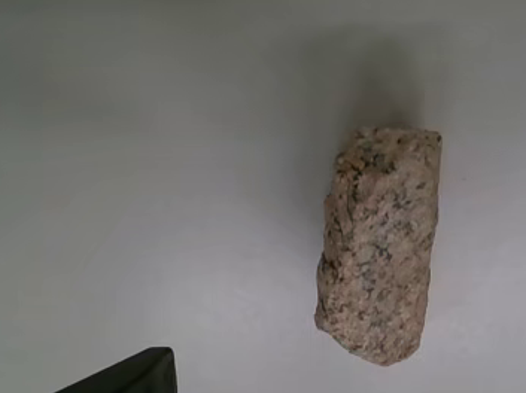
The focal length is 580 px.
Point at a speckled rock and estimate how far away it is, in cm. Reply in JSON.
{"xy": [380, 206], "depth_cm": 11.8}
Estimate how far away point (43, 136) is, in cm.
14.6
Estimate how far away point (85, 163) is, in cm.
15.0
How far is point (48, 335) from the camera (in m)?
0.170
